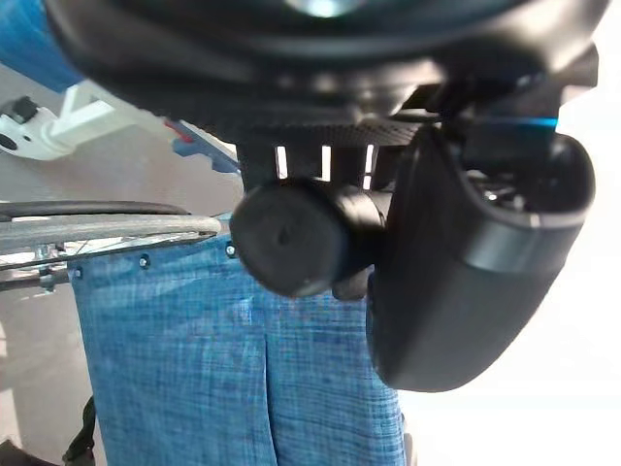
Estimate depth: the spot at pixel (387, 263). It's about 7.7 cm away.
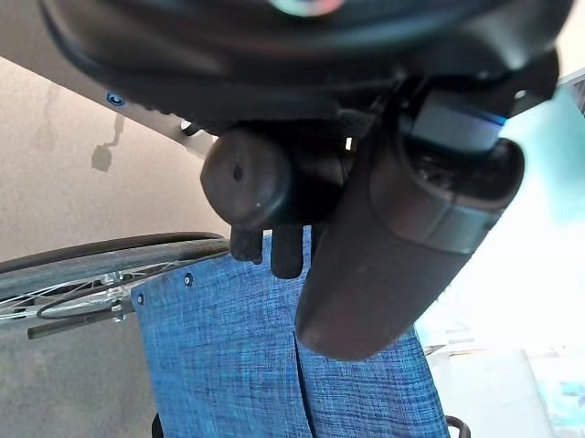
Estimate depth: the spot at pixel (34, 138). It's about 65.5 cm away.
